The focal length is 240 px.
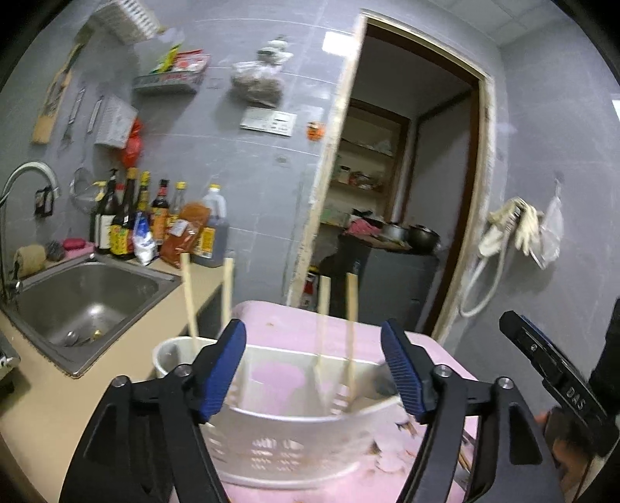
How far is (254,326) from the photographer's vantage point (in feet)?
1.376

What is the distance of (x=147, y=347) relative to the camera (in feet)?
0.896

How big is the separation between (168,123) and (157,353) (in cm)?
86.8

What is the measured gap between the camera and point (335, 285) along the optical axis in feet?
5.294

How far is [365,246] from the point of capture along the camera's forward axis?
127.2 centimetres

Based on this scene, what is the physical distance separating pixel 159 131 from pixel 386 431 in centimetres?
103.6

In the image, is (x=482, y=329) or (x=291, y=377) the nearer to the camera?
(x=291, y=377)

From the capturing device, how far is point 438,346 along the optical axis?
50.5 centimetres

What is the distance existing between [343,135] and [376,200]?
2.271 ft

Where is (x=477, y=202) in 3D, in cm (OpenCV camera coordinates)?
(74.4, -26.1, 85.2)

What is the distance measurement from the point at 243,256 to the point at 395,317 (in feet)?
3.196

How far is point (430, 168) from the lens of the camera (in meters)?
1.540

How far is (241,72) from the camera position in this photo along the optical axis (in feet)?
1.796

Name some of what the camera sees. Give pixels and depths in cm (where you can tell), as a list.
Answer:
- white holder (287, 433): 11.8 cm
- beige counter (46, 390)
- steel sink (81, 297)
- pink cloth (302, 329): 45.4 cm

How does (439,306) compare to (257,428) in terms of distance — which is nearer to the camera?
(257,428)

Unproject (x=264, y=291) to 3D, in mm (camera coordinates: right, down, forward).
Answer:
(-167, 106, 826)

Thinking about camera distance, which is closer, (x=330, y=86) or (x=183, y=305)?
(x=183, y=305)

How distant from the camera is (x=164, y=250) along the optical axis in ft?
2.038
